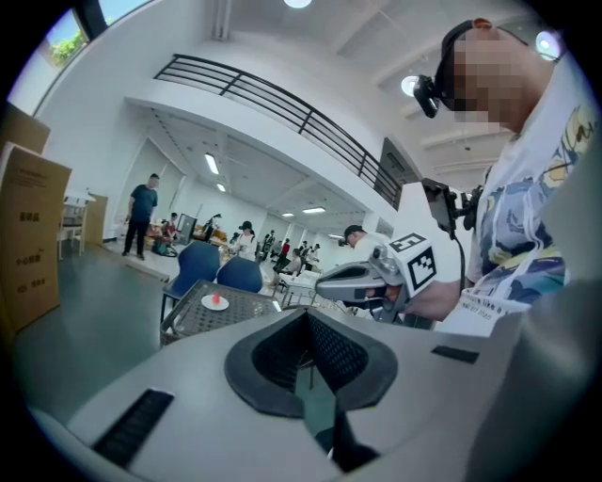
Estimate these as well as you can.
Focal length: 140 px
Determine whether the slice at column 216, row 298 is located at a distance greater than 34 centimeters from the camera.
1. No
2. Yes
2
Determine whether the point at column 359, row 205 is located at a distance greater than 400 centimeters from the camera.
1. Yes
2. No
2
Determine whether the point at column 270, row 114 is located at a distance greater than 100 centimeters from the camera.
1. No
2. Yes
2
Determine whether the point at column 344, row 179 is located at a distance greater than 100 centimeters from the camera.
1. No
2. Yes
2
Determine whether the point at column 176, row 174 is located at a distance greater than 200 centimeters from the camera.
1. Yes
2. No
1
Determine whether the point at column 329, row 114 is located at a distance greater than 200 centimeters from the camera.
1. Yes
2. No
1
